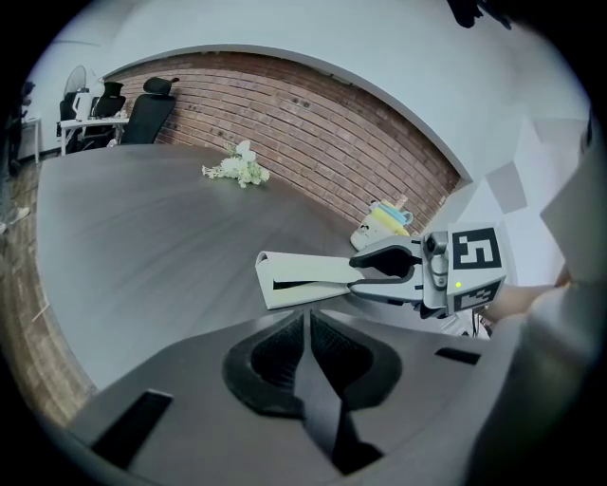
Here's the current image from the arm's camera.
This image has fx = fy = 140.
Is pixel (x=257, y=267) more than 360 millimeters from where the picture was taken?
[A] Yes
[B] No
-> [B]
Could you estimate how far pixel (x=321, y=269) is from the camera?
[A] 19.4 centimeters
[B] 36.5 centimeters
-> [A]
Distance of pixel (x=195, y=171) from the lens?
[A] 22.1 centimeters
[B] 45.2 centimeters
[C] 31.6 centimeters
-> [C]
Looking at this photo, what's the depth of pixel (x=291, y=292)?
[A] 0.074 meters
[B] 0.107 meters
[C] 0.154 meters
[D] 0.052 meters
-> [C]
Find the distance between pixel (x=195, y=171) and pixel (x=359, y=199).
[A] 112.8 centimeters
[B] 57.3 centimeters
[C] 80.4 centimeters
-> [C]
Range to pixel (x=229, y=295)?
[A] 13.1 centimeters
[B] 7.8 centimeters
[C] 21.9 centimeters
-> [A]
